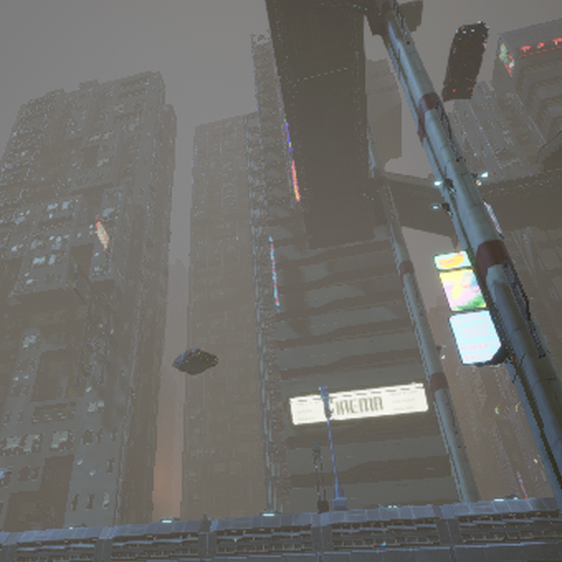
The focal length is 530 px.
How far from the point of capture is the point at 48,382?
175 ft

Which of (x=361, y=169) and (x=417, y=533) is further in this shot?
(x=361, y=169)

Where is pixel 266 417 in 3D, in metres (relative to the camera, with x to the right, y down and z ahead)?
(-1.53, 12.36, 47.48)

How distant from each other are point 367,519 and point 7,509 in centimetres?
3452

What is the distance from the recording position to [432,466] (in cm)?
4045

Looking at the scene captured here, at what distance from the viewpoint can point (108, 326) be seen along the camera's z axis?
51633mm

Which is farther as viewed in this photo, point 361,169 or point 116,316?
point 116,316

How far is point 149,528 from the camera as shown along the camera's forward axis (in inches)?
1117

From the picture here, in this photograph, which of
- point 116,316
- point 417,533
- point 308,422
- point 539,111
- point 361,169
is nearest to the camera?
point 417,533

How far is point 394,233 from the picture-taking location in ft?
135

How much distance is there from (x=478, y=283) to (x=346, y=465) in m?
24.4

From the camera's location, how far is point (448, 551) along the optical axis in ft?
83.4

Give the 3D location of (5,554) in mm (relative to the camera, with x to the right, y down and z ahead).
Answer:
(-15949, 15870, 28004)

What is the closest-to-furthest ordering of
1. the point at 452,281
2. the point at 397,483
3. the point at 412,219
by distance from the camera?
the point at 452,281, the point at 397,483, the point at 412,219

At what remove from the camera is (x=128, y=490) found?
4553 centimetres

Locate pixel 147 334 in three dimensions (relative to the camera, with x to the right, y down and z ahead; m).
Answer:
(-15.98, 6.42, 60.74)

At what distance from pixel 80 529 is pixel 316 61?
1328 inches

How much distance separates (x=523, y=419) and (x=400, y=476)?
74.0ft

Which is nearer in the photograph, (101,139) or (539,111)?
(539,111)

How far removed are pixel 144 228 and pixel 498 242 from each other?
50.4 meters

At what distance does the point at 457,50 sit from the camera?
3209 cm

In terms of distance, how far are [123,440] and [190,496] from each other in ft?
80.4

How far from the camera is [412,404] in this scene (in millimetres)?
41789
